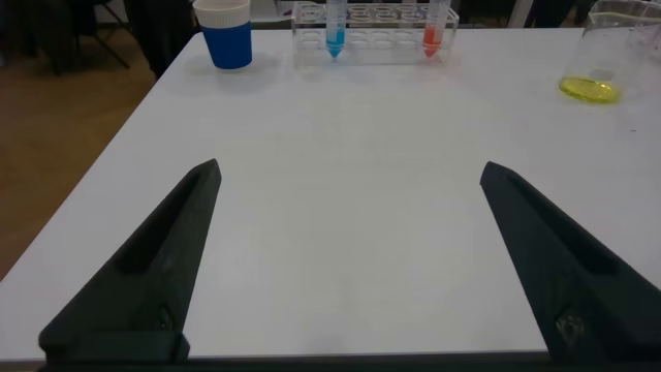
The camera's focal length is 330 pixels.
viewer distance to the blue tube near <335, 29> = 48.2 centimeters
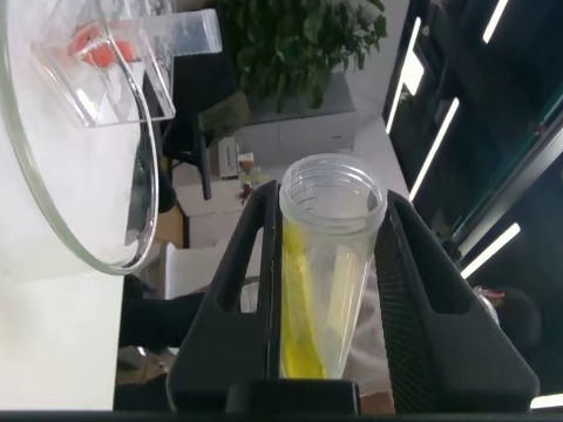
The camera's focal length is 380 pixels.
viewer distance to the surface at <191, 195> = 345.5 centimeters
